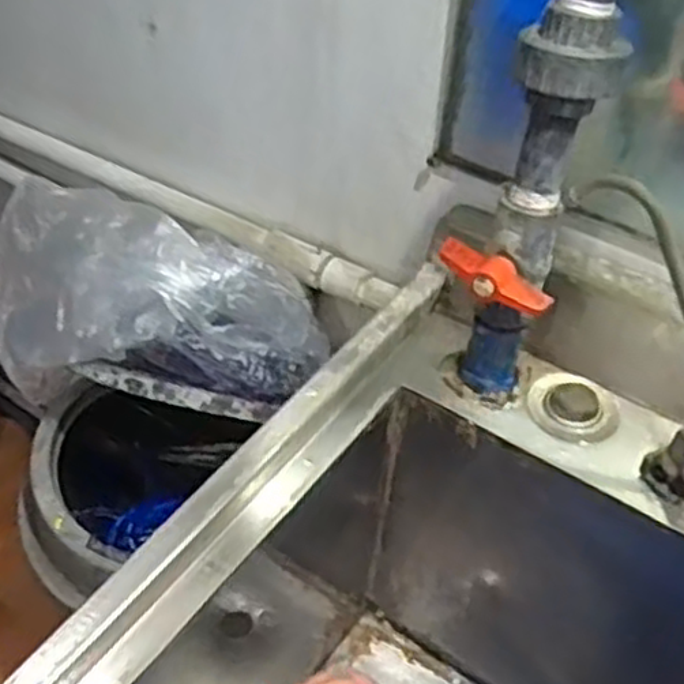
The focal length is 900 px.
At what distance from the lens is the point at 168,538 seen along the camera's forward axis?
619 mm

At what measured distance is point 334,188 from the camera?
0.975m

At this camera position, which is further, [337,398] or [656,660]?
[656,660]

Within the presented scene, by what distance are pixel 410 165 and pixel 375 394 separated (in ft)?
0.837

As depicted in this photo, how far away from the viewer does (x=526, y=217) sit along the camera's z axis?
0.691 metres

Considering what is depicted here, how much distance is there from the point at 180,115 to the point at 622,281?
1.788 feet

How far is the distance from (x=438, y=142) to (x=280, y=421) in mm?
316

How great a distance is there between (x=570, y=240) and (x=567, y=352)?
0.097 meters

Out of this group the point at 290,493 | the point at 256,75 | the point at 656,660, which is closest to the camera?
the point at 290,493

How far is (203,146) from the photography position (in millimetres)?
1060

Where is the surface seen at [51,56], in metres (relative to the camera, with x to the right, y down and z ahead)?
(-0.380, -0.374, 1.151)

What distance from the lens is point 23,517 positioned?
1054 mm

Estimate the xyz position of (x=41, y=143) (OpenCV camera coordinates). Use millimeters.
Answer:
(-425, -281, 1241)

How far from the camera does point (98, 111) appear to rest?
1132mm

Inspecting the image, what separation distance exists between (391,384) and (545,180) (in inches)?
8.27

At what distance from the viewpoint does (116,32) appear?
1051mm

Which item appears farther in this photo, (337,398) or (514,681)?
(514,681)

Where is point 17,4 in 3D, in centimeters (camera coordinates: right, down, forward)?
(-42.3, -44.0, 114.3)

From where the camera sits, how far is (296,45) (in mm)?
916

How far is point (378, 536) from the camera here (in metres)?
0.923

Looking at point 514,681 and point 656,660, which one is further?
point 514,681

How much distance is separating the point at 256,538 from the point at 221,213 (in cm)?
52.6

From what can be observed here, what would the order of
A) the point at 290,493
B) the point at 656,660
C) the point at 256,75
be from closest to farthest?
the point at 290,493, the point at 656,660, the point at 256,75
